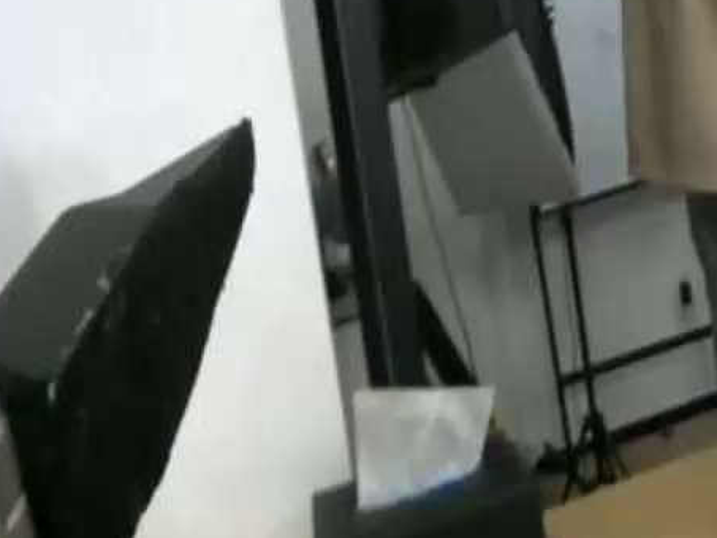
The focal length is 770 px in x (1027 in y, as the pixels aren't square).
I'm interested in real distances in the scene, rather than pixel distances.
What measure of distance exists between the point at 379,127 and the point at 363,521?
15.20 inches

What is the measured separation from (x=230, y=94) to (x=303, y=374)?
0.230 metres

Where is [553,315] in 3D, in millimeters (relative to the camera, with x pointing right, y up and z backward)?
(779, -138, -3009)

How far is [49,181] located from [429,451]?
1.380 ft

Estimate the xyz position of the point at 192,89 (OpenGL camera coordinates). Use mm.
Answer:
(-164, 138, -806)

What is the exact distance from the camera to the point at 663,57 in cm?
128.9

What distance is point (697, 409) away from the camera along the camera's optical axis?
315.1 cm

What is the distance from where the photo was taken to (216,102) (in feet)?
2.653

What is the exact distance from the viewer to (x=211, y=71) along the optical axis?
2.644 ft

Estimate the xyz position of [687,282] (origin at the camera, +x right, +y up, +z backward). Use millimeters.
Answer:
(1361, -47, -3029)

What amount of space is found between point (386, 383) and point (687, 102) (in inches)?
25.64

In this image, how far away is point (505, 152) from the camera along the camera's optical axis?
195.1 cm

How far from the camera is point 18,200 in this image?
806mm

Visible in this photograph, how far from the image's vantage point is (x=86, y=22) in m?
0.795

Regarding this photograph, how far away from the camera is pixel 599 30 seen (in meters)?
2.778

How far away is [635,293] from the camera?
302.3 centimetres
